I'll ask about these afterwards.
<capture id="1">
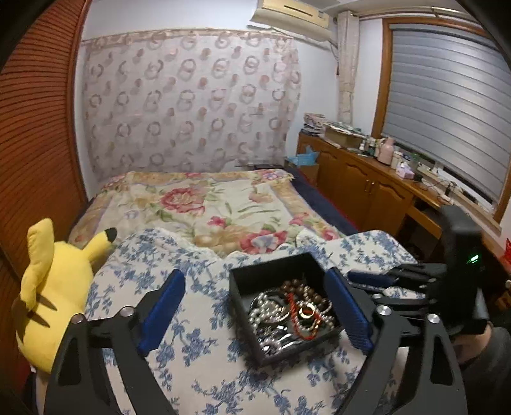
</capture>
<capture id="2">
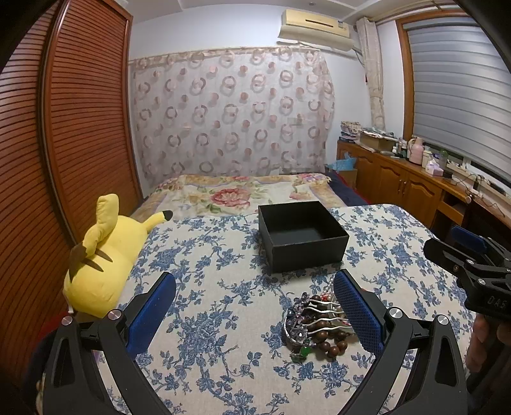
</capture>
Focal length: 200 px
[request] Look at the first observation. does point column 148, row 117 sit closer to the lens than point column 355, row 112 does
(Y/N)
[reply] Y
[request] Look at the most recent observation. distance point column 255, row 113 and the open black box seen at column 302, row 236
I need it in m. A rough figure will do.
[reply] 1.9 meters
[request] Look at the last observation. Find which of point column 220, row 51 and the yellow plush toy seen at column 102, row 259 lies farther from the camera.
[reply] Point column 220, row 51
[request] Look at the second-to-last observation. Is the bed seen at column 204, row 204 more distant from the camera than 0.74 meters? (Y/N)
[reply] Y
